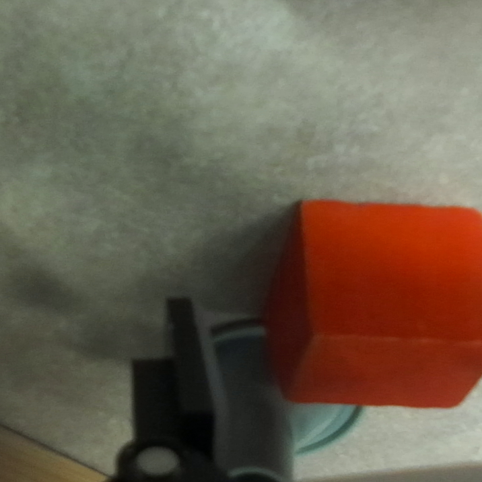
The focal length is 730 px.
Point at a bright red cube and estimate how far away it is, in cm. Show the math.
Pixel: (394, 299)
Endpoints: (380, 405), (388, 204)
Span in the image = √((388 - 380)² + (405 - 204)²) = 201 px
Actual span ≈ 4.3 cm
Depth = focal length · actual span / span in the image = 730 · 4.3 / 201 = 15.6 cm
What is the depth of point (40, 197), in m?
0.155
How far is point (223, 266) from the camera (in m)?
0.170
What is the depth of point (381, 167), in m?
0.146
